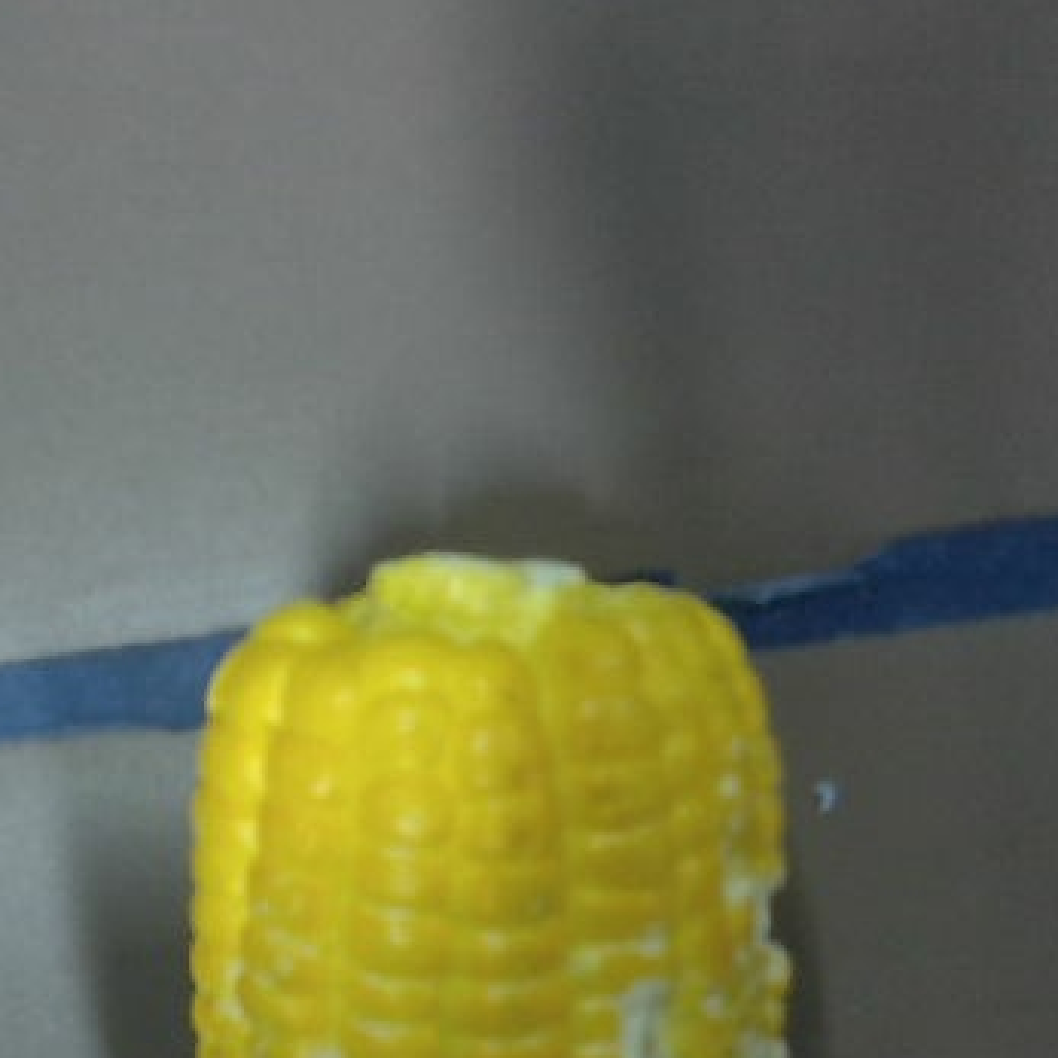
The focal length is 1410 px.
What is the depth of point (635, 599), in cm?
12.1
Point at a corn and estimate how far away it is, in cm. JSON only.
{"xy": [495, 974], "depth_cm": 11.2}
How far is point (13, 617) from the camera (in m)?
0.156
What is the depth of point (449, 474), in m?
0.151
